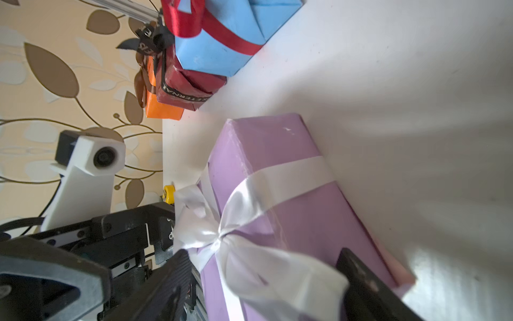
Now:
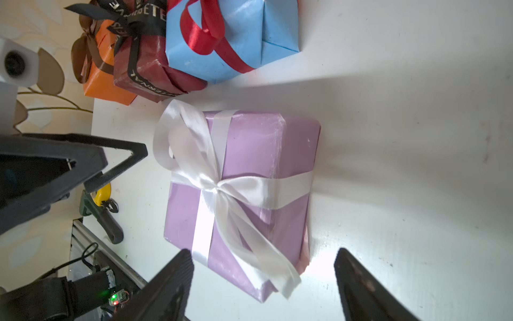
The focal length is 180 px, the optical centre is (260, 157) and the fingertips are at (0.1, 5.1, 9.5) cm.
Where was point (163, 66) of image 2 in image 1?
[179, 71]
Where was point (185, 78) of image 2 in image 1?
[202, 77]
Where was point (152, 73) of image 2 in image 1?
[175, 81]
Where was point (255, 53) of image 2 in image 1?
[250, 24]
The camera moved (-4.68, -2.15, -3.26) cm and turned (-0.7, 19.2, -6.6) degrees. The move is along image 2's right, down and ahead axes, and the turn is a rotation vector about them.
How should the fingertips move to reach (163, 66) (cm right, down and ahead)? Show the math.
Same point in image 1: (179, 71)
Lens distortion: small
Without the rotation = (179, 71) rotated by (0.7, -19.2, 6.6) degrees = (104, 32)
Disparity in x = 104 - 163 = -59 px
Pixels from centre = 104 - 260 = -156 px
Depth = (focal length · move right - pixels from centre · move ahead) / disparity = (180 · (-4.68) - (-156) · (-3.26)) / (-59) = (-842.4 - 508.56) / (-59) = -1350.96 / (-59) = 22.9 cm
Right of the camera ≈ -12.5 cm
Down from the camera ≈ -10.8 cm
Offset = (right, down, depth) - fingertips = (-12.5, -10.8, 22.9) - (0.1, 5.1, 9.5) = (-12.6, -15.9, 13.4) cm
Would the fingertips close on that exact spot? no
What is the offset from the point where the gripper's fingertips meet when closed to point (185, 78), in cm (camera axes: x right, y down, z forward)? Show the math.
Same point in image 1: (202, 77)
Lens distortion: small
Without the rotation = (202, 77) rotated by (0.7, -19.2, 6.6) degrees = (136, 48)
Disparity in x = 136 - 185 = -49 px
Pixels from centre = 136 - 260 = -124 px
Depth = (focal length · move right - pixels from centre · move ahead) / disparity = (180 · (-4.68) - (-124) · (-3.26)) / (-49) = (-842.4 - 404.24) / (-49) = -1246.64 / (-49) = 25.4 cm
Right of the camera ≈ -10.7 cm
Down from the camera ≈ -10.5 cm
Offset = (right, down, depth) - fingertips = (-10.7, -10.5, 25.4) - (0.1, 5.1, 9.5) = (-10.8, -15.6, 15.9) cm
Would the fingertips close on that exact spot? no
